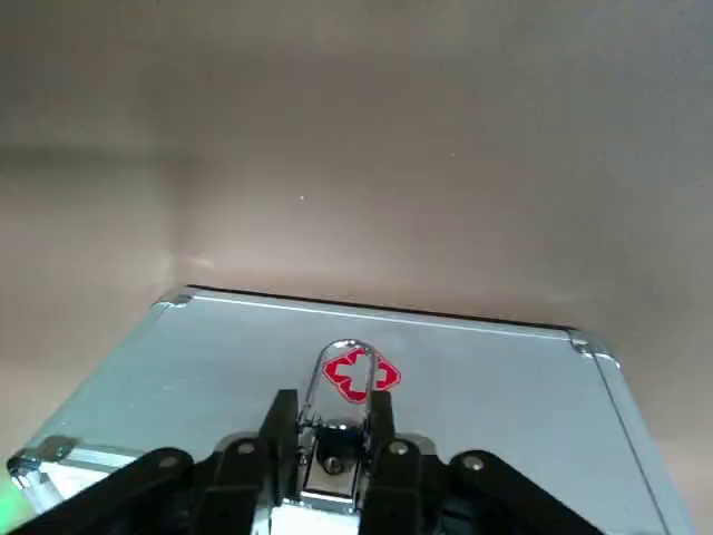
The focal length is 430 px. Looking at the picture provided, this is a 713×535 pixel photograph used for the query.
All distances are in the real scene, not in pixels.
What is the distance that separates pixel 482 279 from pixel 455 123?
0.08 metres

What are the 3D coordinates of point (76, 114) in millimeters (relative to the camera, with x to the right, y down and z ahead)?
(-139, -79, 211)

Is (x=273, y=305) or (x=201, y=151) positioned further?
(x=273, y=305)

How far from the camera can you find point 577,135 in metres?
0.18

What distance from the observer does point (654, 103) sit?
0.564 feet

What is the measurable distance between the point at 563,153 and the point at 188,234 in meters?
0.19

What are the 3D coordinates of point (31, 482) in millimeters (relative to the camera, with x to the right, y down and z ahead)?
(-118, 75, 155)

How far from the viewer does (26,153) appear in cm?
22.7

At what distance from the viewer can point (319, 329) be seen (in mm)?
221

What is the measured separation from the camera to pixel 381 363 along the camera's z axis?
201 millimetres

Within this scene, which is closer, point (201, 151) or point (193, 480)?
point (193, 480)

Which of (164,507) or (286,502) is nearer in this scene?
(164,507)

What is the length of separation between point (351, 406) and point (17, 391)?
12.12 inches

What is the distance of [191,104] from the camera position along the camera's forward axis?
0.20m

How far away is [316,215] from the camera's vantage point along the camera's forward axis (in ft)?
0.72

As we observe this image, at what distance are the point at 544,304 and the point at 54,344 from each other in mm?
322

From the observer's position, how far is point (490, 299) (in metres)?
0.23

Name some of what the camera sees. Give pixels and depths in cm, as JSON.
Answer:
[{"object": "latch", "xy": [331, 466], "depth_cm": 14.1}]
